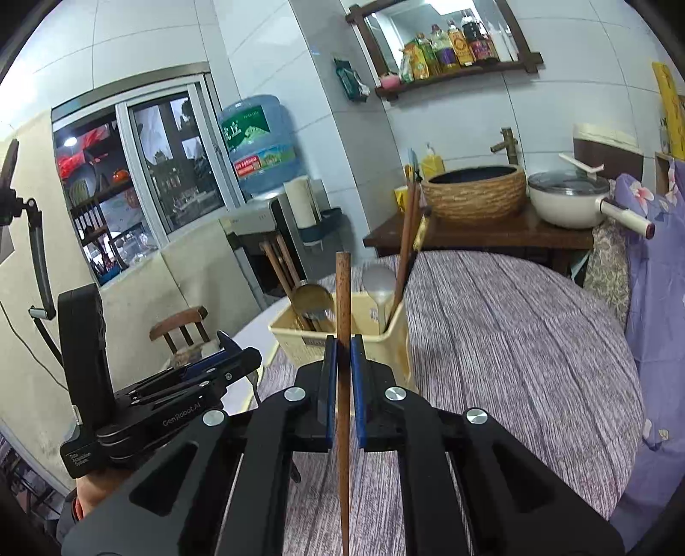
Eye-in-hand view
<question>Who is nearer to the camera, pixel <138, 296> or the wooden chopstick at <342, 326>?</question>
<answer>The wooden chopstick at <342, 326></answer>
<question>Need depth of pixel <151, 95> from the camera.</question>
<answer>27.2 in</answer>
<question>Can you tell if pixel <296, 499> is more than 20 in away from the camera?</question>
<answer>No</answer>
<question>Quick one: depth of pixel <213, 359>?</question>
<answer>8.0 in</answer>
<question>Of pixel <377, 396> and pixel <432, 243>, which is a longer way from the camera?</question>
<answer>Pixel <432, 243></answer>
